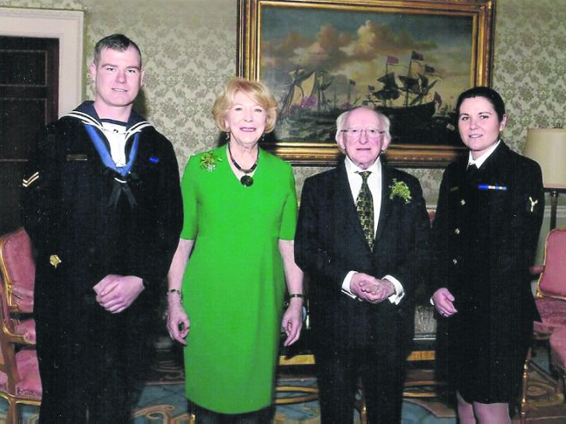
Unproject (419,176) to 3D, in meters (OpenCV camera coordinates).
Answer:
(1.15, -0.30, 5.32)

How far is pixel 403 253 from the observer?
2481 mm

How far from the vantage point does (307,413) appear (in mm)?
3660

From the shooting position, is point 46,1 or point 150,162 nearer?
point 150,162

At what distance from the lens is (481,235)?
2.46 meters

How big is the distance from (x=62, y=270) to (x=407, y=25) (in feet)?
12.7

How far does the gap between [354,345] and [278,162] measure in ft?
2.56

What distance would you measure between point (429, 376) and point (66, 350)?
262 cm

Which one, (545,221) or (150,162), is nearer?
(150,162)

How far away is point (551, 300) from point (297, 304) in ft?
7.50

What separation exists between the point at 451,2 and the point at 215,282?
3803 mm

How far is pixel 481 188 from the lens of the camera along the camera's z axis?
2475 millimetres

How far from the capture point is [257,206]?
246 cm

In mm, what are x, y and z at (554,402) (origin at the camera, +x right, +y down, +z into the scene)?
(1659, 1167, 3857)

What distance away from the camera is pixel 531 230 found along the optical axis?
247 centimetres

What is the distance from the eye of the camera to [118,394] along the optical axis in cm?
229

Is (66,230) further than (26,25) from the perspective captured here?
No

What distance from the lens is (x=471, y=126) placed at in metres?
2.47

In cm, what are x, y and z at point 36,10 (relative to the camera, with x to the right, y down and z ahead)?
(-180, -147, 461)

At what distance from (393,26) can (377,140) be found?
3001mm

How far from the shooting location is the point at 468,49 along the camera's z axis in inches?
208
